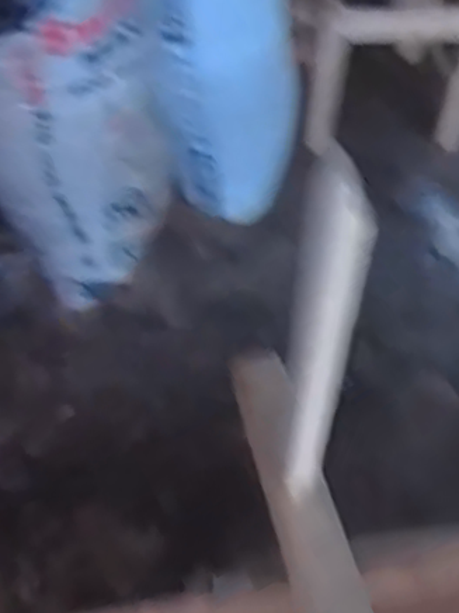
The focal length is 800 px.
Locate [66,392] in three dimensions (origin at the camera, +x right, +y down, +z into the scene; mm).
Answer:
(-361, 190, 1774)

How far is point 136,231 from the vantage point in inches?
71.30

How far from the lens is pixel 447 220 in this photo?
2.044m

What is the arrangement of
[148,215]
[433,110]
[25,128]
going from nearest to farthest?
[25,128] → [148,215] → [433,110]

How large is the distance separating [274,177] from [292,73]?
27.6 centimetres

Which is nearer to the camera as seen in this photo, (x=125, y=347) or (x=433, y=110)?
(x=125, y=347)

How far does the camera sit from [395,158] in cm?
204.7

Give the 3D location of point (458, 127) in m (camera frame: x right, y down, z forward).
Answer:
(0.581, -0.458, 2.066)

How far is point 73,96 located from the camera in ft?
5.030

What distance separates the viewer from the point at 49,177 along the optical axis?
1.650m

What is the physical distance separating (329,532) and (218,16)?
4.062 feet

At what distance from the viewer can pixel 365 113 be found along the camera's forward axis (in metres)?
1.993

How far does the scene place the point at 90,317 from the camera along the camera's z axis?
5.996 ft

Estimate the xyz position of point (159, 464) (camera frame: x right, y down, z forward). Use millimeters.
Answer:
(-150, 332, 1719)

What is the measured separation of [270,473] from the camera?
721mm

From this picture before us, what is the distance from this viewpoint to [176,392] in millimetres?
1775

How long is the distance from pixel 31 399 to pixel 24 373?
6.4 cm

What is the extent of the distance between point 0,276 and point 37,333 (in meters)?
0.280

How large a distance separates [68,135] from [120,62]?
0.615ft

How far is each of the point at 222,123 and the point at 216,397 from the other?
0.656m

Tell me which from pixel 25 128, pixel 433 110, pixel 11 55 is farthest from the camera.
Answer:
pixel 433 110

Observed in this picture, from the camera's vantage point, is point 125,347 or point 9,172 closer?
point 9,172

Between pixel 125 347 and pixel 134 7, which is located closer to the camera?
pixel 134 7
